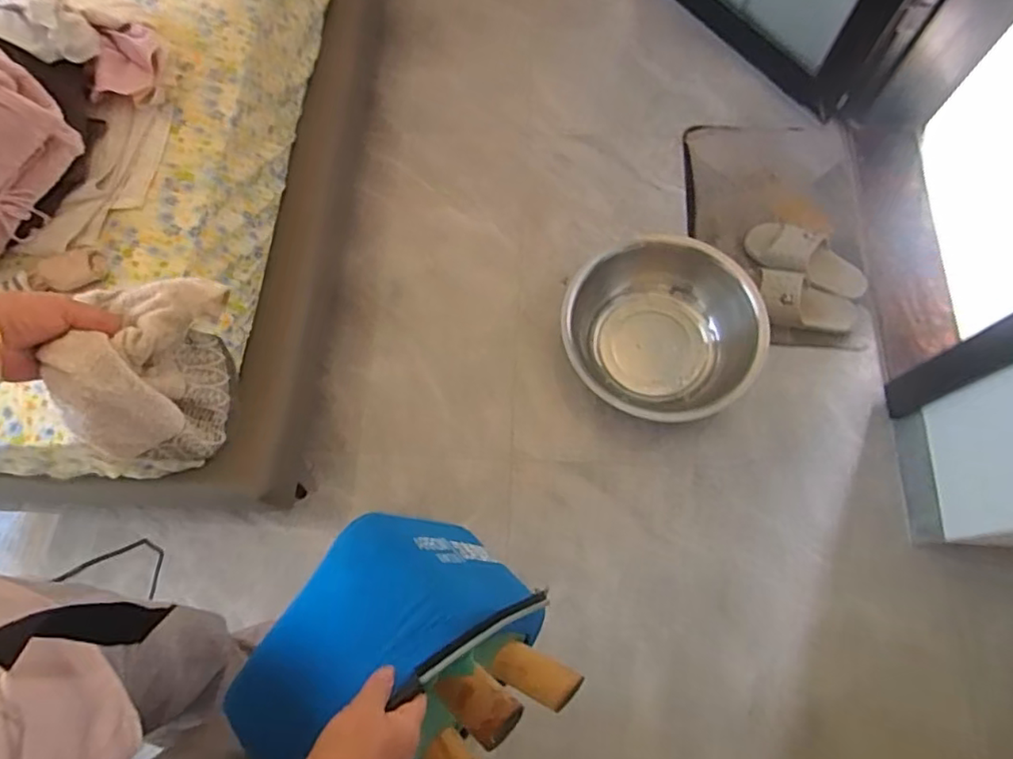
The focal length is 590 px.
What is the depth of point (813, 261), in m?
1.21
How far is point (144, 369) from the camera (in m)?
0.47
